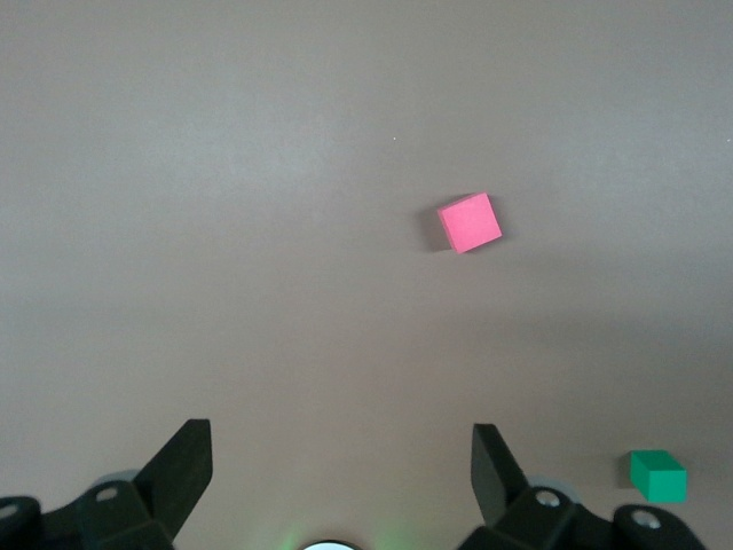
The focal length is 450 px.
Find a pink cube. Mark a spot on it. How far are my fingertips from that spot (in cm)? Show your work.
Where the fingertips would meet: pixel (342, 447), depth ≈ 16.4 cm
Pink cube: pixel (470, 220), depth ≈ 55.7 cm
Forward = object depth − fingertip depth = 55.7 − 16.4 = 39.3 cm
Right of the fingertips ≈ 13.6 cm
Down from the fingertips ≈ -13.7 cm
Total distance = √(forward² + right² + down²) = √(39.3² + 13.6² + (-13.7)²) = 43.8 cm
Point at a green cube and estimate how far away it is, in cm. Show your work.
Position in the image: (657, 474)
Edges: (659, 450), (659, 502)
Apparent size = 502 − 450 = 52 px
True size ≈ 6.9 cm
Depth = focal length × true size / apparent size = 450 × 6.9 / 52 = 59.7 cm
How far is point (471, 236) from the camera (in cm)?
56.1
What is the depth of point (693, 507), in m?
0.657
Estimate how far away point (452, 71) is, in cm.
57.4
